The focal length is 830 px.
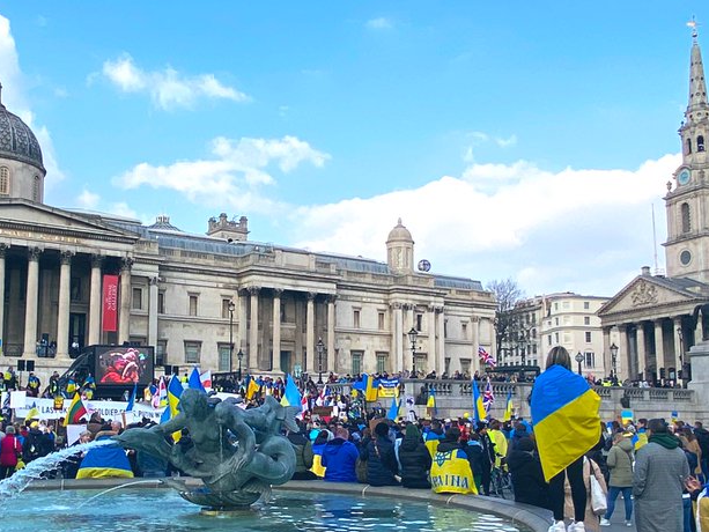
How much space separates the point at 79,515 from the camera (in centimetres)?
1284

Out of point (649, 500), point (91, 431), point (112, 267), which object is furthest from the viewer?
point (112, 267)

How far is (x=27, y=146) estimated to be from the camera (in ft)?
200

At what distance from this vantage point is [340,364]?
75602 mm

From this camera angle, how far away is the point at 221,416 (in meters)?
12.7

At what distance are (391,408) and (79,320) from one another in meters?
33.5

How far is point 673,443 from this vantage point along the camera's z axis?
27.9ft

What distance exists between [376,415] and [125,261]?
39903 millimetres

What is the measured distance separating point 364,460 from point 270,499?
303 cm

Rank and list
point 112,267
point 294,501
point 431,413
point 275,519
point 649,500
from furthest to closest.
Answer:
point 112,267, point 431,413, point 294,501, point 275,519, point 649,500

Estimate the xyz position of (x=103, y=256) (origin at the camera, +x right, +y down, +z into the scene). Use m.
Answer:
(-18.00, -0.65, 59.03)

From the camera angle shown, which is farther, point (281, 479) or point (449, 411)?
point (449, 411)

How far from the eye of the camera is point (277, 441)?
1296cm

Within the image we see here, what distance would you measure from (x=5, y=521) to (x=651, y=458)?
9.29 meters

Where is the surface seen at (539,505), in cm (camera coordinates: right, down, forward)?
(279, 364, 1252)

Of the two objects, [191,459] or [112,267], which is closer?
[191,459]

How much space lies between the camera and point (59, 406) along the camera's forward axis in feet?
94.6

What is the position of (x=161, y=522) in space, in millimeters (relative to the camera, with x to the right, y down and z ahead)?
(-2863, 3802, 12009)

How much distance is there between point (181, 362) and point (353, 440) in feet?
161

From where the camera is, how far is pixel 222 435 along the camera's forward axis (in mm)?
12761

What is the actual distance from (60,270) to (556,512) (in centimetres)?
5417

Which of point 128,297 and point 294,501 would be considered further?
point 128,297

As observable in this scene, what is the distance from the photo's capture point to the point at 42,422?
24.9 meters
